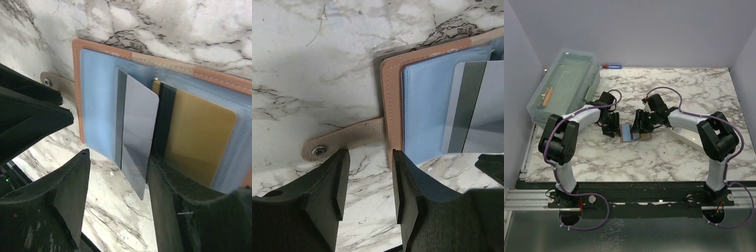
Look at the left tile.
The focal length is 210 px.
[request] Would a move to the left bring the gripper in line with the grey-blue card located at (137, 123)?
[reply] no
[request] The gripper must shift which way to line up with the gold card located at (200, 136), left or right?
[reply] Going by the photo, right.
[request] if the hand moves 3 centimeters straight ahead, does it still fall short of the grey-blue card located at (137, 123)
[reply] no
